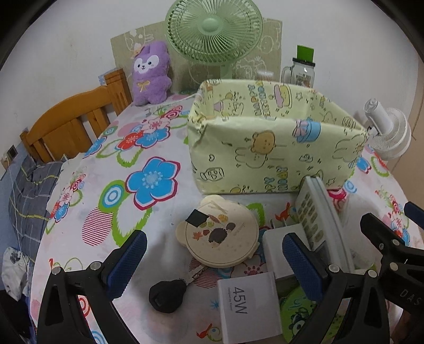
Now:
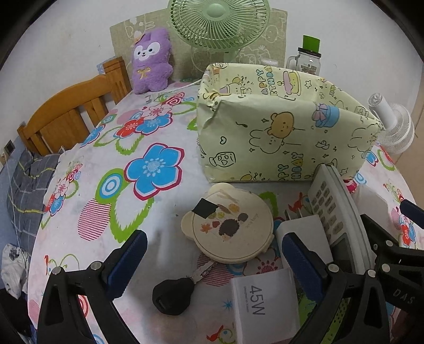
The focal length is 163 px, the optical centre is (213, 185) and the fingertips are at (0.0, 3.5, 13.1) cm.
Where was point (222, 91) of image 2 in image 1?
[215, 107]
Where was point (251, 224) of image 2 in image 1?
[238, 233]
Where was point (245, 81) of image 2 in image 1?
[237, 97]
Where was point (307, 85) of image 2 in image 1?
[297, 97]
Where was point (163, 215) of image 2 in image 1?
[160, 223]
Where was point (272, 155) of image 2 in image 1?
[258, 169]
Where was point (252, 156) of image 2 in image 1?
[239, 171]
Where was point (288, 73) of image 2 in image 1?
[279, 87]
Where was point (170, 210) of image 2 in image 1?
[166, 219]
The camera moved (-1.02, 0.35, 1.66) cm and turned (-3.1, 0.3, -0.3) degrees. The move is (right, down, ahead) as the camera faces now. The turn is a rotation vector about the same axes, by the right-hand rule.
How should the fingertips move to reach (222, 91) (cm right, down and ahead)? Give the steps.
In image 1: (215, 107)
Lens distortion: too large to triangulate
Depth ≈ 22.8 cm
Right of the camera ≈ 1.4 cm
Down from the camera ≈ -14.9 cm
Offset = (right, down, depth) - fingertips = (1.4, -14.9, 22.8) - (0.0, 3.5, 13.1) = (1.4, -18.4, 9.7) cm
Between the fingers? no
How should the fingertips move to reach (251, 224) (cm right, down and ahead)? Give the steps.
In image 1: (238, 233)
Lens distortion: small
Without the rotation = (238, 233) rotated by (3.1, -0.3, 0.3) degrees = (237, 224)
Shift in x = 237 - 251 = -14 px
Pixels from centre = 237 - 213 = 24 px
Depth = (focal length * move right - pixels from centre * move ahead) / shift = (163 * (-1.02) - 24 * 1.66) / (-14) = (-166.26 - 39.84) / (-14) = -206.1 / (-14) = 14.7 cm
Right of the camera ≈ 3.5 cm
Down from the camera ≈ 3.7 cm
Offset = (right, down, depth) - fingertips = (3.5, 3.7, 14.7) - (0.0, 3.5, 13.1) = (3.5, 0.2, 1.6) cm
Between the fingers? maybe
